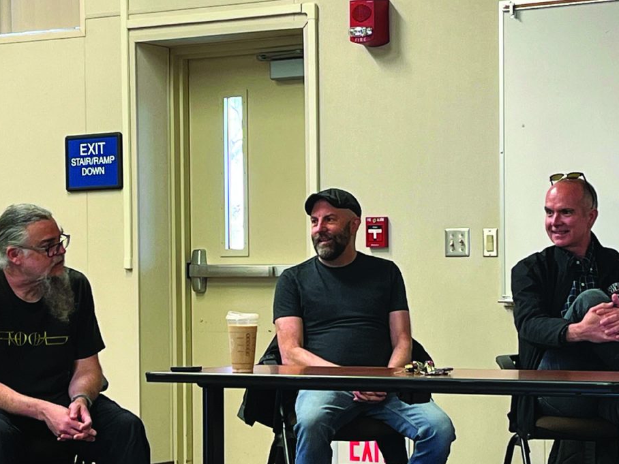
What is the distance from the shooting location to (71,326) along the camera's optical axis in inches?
137

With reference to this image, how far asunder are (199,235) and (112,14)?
108cm

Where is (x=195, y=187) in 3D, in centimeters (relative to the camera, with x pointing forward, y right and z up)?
(536, -53, 21)

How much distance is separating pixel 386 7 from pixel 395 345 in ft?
4.95

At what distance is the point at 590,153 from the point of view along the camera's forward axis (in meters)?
4.30

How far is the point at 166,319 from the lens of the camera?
5287 millimetres

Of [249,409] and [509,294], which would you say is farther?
[509,294]

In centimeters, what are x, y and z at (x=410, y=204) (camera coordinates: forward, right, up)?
(463, 41, 11)

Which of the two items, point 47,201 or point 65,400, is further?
point 47,201

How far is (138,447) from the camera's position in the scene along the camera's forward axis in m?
3.30

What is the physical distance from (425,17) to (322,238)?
1216mm

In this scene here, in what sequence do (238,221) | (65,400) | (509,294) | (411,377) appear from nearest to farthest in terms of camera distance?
(411,377)
(65,400)
(509,294)
(238,221)

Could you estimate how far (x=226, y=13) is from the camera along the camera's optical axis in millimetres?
4938

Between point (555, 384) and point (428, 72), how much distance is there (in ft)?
6.95

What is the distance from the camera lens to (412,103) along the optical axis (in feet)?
15.2

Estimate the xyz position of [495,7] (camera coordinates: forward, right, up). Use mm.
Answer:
(4482, 731, 882)

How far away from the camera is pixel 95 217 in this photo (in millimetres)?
5248

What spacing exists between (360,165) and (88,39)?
4.80ft

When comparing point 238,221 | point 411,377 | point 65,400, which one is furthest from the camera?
point 238,221

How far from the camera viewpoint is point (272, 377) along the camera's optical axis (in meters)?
3.05

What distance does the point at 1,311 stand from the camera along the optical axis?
335 cm

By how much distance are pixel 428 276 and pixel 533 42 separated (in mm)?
1010

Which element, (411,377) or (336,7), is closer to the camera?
(411,377)
